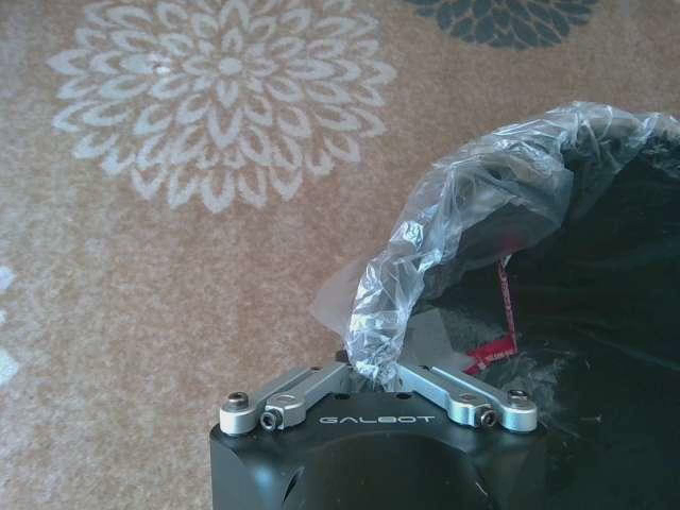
How much distance separates the camera from point (468, 134), in mm? Format: JSON
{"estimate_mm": 562}
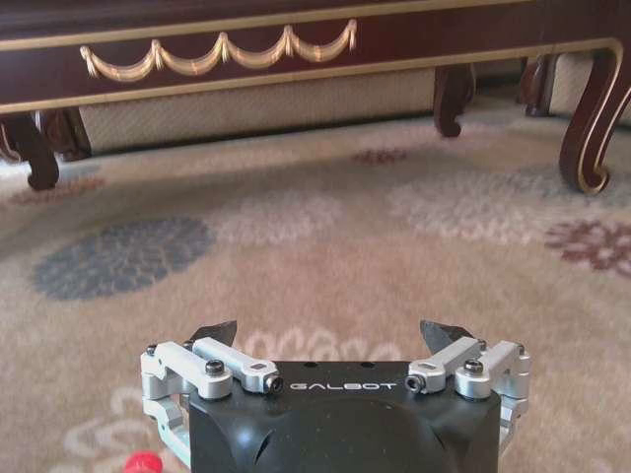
How much distance separates the camera from point (232, 175), in mm? Format: JSON
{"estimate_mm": 1272}
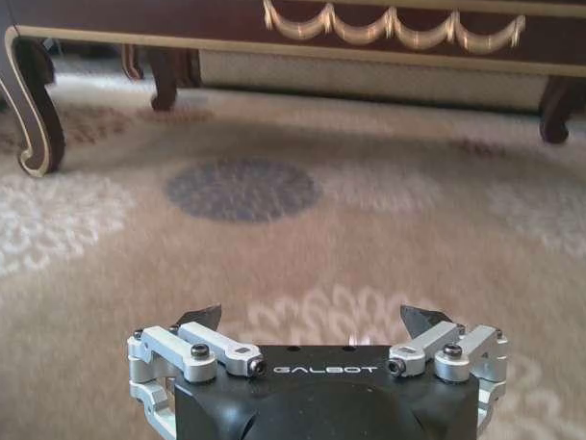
How much distance separates the camera from point (231, 76), in mm? Format: JSON
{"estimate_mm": 1828}
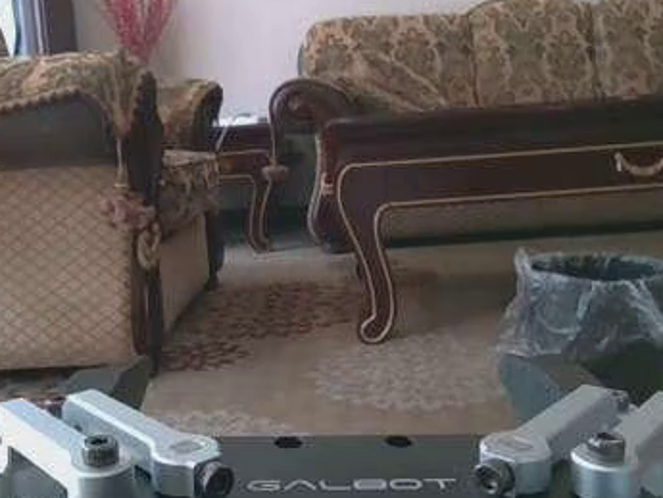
How much distance separates the camera from point (281, 112), in mm? Format: JSON
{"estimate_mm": 2756}
